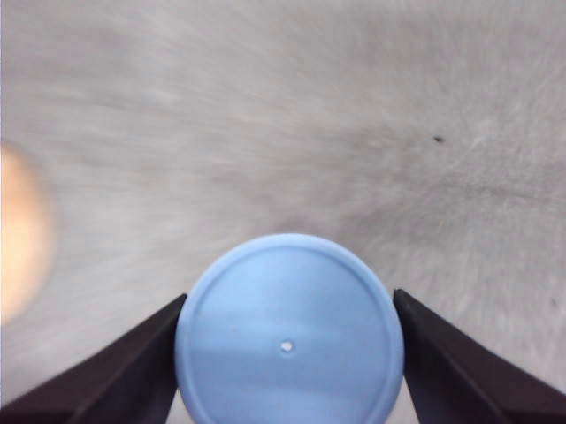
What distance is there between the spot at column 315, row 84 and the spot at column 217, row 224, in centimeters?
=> 11.4 centimeters
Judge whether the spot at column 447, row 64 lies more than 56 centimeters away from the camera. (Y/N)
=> N
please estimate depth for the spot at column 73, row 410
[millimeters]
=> 68 millimeters
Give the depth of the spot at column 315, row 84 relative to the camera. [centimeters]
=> 26.6 centimeters
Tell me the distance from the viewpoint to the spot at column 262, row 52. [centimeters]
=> 27.5 centimeters
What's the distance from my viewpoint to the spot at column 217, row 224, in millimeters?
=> 264 millimeters
